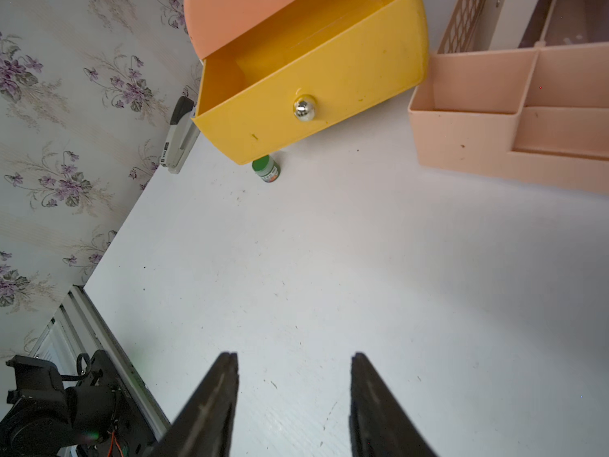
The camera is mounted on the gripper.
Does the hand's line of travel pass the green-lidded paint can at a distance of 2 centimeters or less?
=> nope
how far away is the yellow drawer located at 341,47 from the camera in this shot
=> 23.2 centimeters
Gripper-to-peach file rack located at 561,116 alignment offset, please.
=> right: 22.4 centimeters; up: 5.2 centimeters
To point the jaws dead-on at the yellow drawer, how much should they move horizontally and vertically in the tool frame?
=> right: 4.5 centimeters; up: 10.0 centimeters
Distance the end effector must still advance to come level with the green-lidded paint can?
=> 33.3 centimeters
